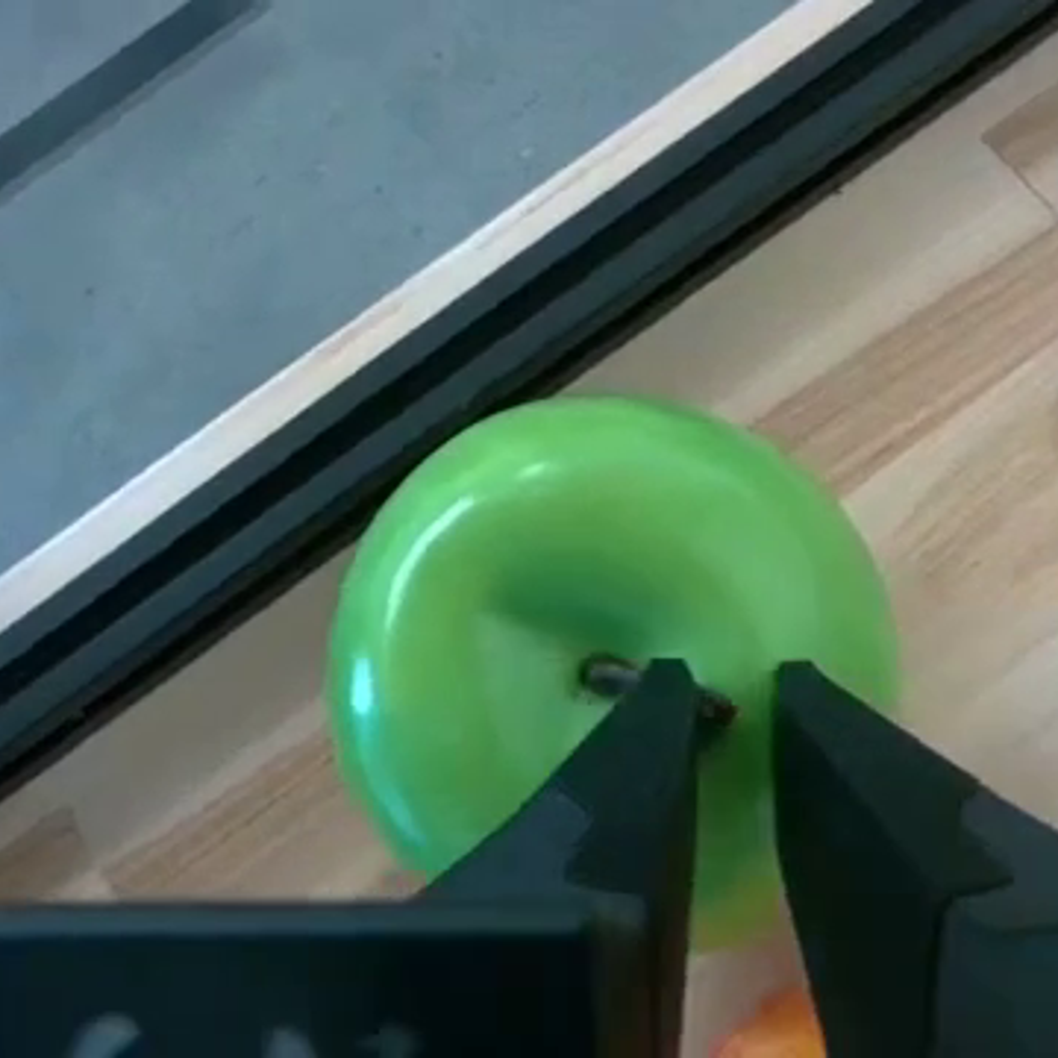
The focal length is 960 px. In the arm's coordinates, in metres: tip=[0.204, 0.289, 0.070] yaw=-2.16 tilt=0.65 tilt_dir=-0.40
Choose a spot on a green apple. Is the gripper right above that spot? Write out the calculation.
Green apple: pixel (583, 574)
Going straight down, the gripper lands at: (755, 746)
Gap right in the image ≈ -0.017 m
Gap up in the image ≈ 0.015 m
Image right, in the arm's axes = (cos(yaw), sin(yaw)) = (cos(-2.16), sin(-2.16)) = (-0.556, -0.831)
Image up, in the arm's axes = (-sin(yaw), cos(yaw)) = (0.831, -0.556)
Move = gap right × image right + gap up × image up = -0.017 × (-0.556, -0.831) + 0.015 × (0.831, -0.556) = (0.022, 0.006) m
Goal = tip + move = (0.204, 0.289) + (0.022, 0.006) = (0.226, 0.295) m
Distance to move = √(0.022² + 0.006²) = 0.023 m
Lined up (within 0.02 m)? 0.023 ≥ 0.02, so no
